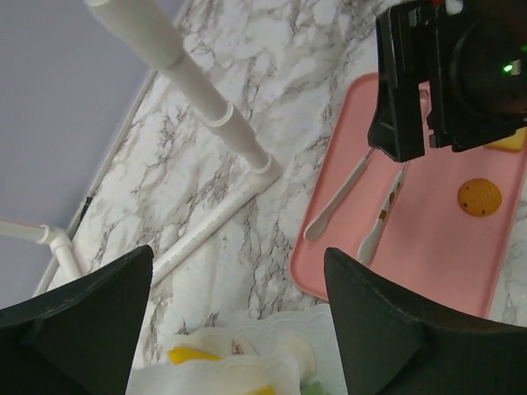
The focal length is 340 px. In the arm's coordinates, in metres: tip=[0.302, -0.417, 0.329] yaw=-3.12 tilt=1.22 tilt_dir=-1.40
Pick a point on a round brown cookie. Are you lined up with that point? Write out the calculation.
Round brown cookie: pixel (479, 197)
Going straight down, the gripper lands at: (340, 299)
Offset right in the image ≈ 0.165 m
Offset up in the image ≈ 0.106 m
Image right, in the arm's axes = (cos(yaw), sin(yaw)) = (cos(-3.12), sin(-3.12)) = (-1.000, -0.022)
Image up, in the arm's axes = (-sin(yaw), cos(yaw)) = (0.022, -1.000)
Move = offset right * image right + offset up * image up = 0.165 * (-1.000, -0.022) + 0.106 * (0.022, -1.000) = (-0.163, -0.110) m
Goal = tip + move = (0.302, -0.417) + (-0.163, -0.110) = (0.139, -0.527) m
Length of the move = sqrt((-0.163)^2 + (-0.110)^2) = 0.197 m
Lined up (within 0.02 m)? 0.197 >= 0.02, so no
